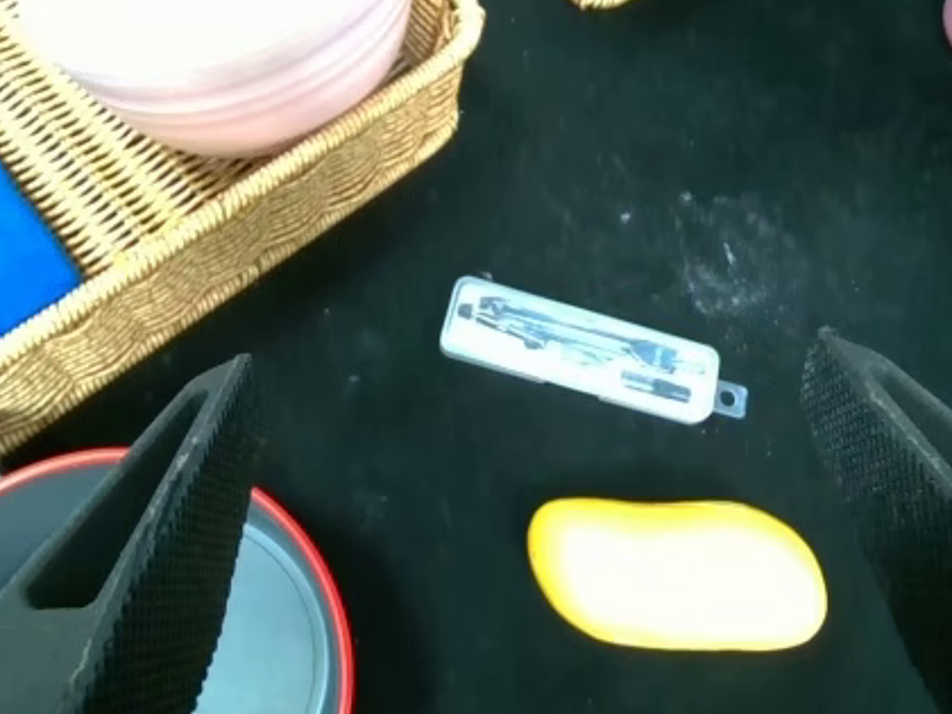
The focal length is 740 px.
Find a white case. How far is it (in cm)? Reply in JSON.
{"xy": [576, 350], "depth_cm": 32.7}
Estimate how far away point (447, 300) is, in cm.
33.5
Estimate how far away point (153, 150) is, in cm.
32.3
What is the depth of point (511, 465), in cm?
31.8
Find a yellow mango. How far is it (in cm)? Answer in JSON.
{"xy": [676, 572], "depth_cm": 27.3}
